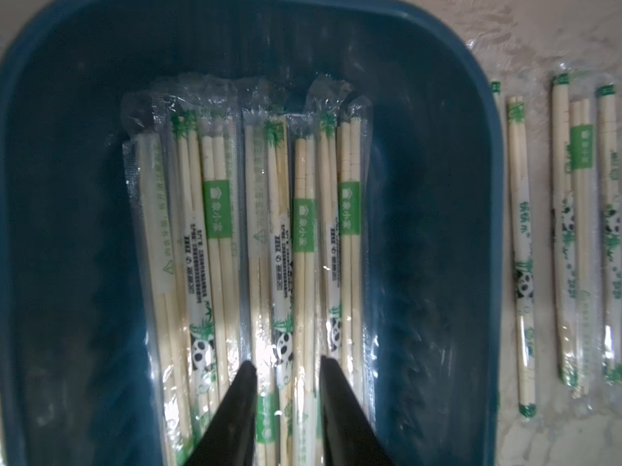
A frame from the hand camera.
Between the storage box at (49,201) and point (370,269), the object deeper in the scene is point (370,269).
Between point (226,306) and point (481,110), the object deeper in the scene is point (226,306).
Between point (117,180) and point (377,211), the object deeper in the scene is point (377,211).
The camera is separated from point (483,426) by 115 mm.
